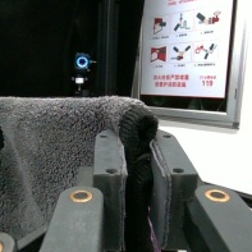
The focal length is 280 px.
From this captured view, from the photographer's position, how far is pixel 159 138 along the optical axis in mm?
109

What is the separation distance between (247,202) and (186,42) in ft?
2.632

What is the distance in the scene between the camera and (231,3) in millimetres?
1244

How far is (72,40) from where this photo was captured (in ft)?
4.600

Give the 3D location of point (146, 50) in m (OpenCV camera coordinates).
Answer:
(0.111, -0.416, 1.558)

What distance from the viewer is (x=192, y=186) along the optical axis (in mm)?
81

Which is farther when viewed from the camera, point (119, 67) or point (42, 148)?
point (119, 67)

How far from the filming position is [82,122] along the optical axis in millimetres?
127

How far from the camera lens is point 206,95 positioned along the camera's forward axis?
1355 millimetres

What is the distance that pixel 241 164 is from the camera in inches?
50.64

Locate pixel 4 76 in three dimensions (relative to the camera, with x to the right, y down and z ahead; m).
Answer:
(-0.519, -0.213, 1.160)

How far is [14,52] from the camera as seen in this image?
1179 millimetres

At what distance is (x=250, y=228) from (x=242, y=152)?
132.0 cm

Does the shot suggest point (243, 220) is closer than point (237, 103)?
Yes

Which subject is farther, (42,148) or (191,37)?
(191,37)

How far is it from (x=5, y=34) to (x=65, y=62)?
13.06 inches

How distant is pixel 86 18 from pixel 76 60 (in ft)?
0.707
